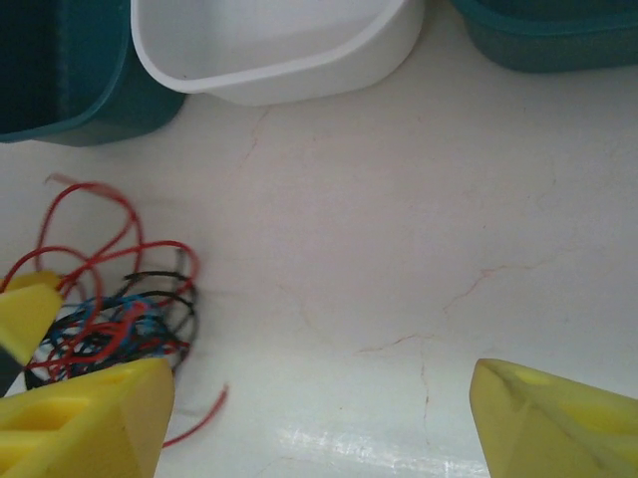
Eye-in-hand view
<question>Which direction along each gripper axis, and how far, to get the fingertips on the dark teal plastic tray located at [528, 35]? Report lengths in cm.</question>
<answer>Move 7.5 cm right, 7.5 cm up and 9.1 cm forward.</answer>
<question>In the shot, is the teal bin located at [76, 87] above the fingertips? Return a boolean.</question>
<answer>True.</answer>
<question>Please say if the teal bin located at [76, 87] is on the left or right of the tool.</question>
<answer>Left.</answer>
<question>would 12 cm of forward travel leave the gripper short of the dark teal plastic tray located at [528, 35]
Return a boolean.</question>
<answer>false</answer>
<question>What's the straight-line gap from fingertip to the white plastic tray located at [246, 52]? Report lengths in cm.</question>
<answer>23.6 cm in a straight line.</answer>
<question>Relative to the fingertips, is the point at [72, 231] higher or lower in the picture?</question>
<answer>The point at [72, 231] is higher in the picture.</answer>
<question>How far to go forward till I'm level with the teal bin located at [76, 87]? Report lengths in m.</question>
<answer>Roughly 0.282 m.</answer>
